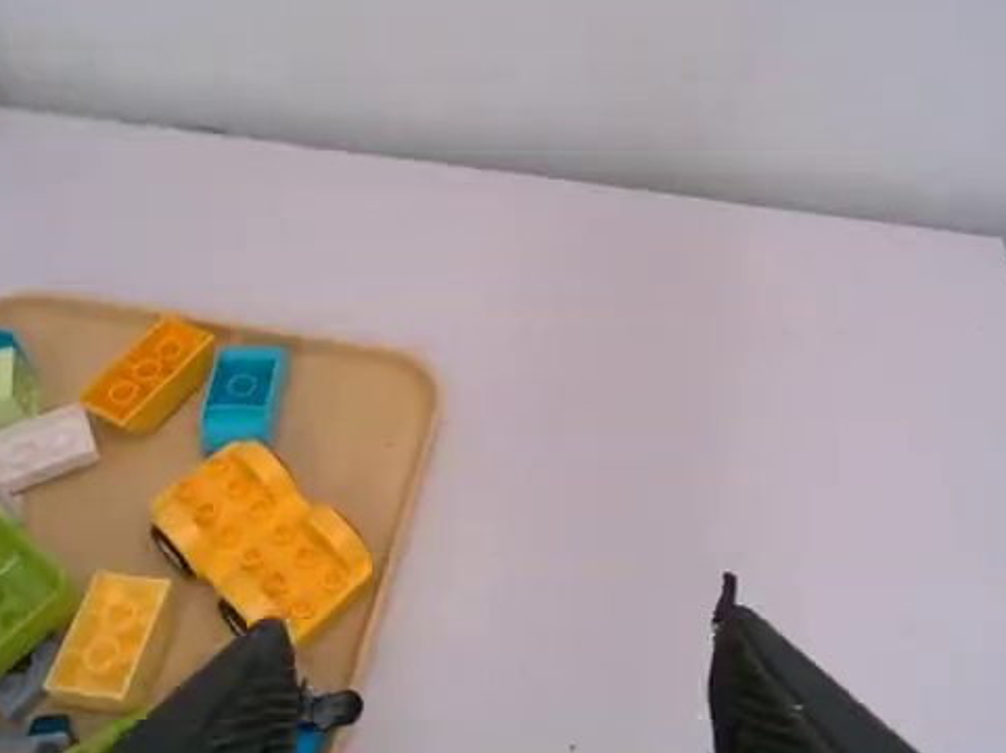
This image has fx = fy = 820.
<question>distance from camera to the little blue brick at (243, 394)? Tell me briefly.</question>
<answer>Around 395 millimeters.</answer>
<question>For my lab report, what is the width of the little blue brick at (243, 394)? Tell me briefly.</question>
<answer>Close to 38 millimeters.</answer>
<question>Quick check: width of the yellow brick at (109, 643)? Tell me briefly.</question>
<answer>Around 38 millimeters, I'd say.</answer>
